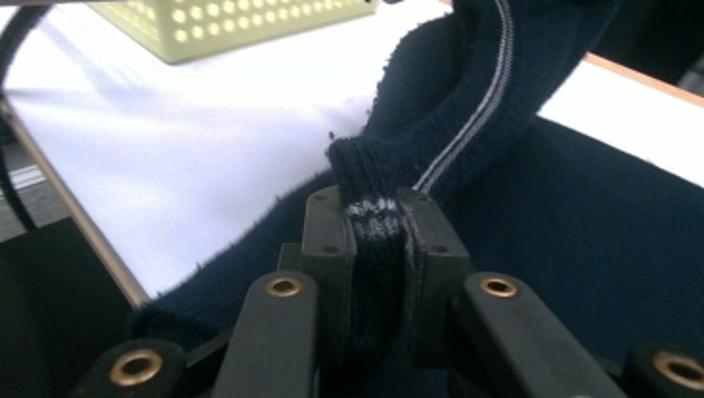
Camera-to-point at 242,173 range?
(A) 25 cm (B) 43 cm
A
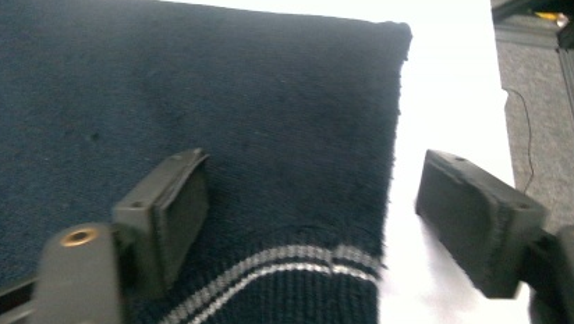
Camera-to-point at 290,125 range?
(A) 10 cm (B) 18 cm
A
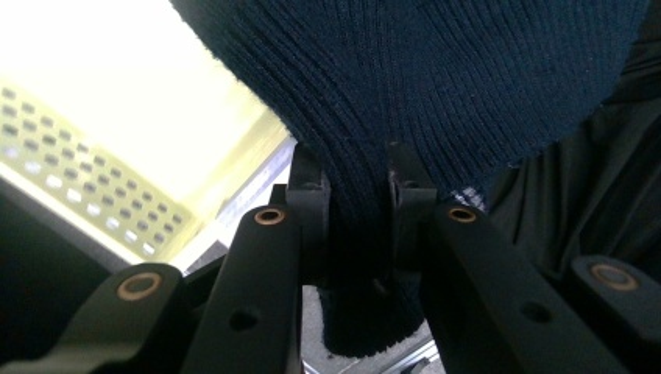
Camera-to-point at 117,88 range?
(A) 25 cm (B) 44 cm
A
